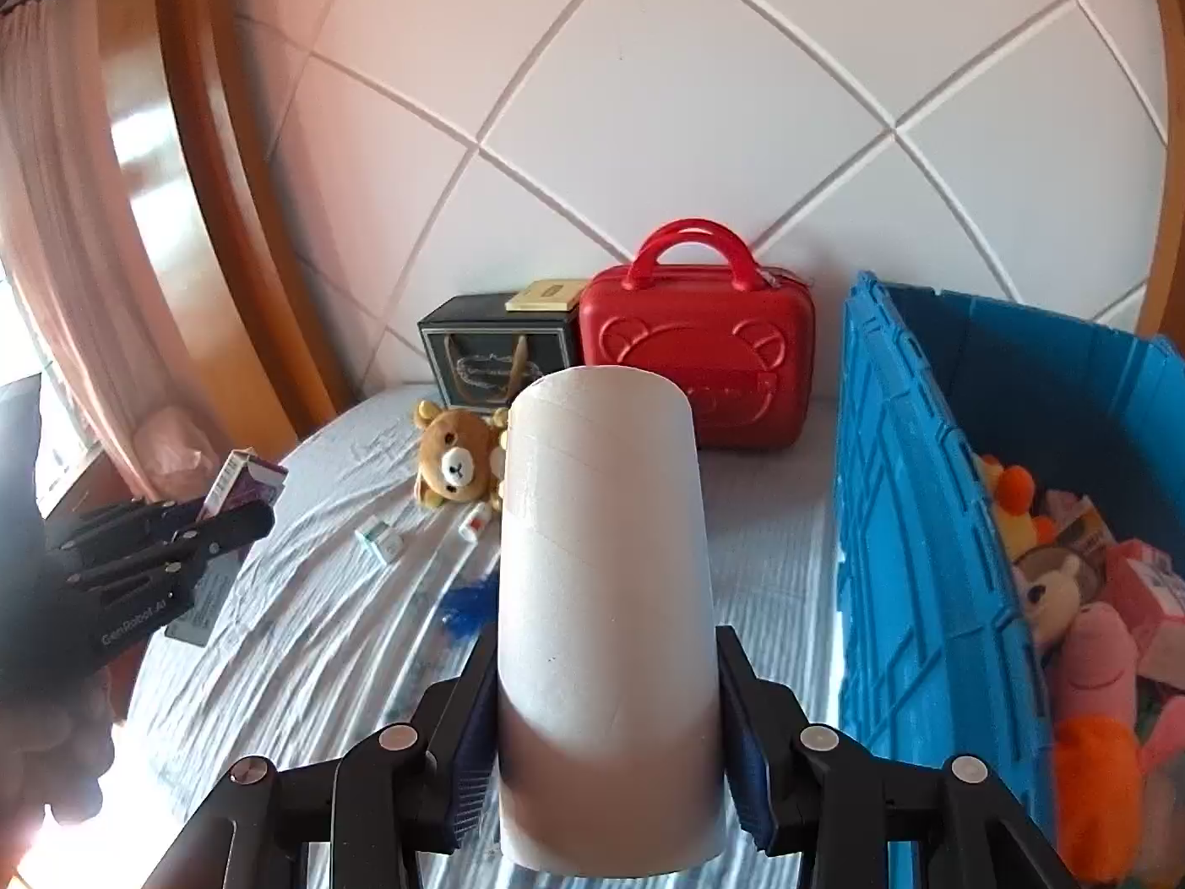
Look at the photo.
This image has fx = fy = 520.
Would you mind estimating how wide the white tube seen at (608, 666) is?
0.041 m
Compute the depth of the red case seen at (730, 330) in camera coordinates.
0.574 m
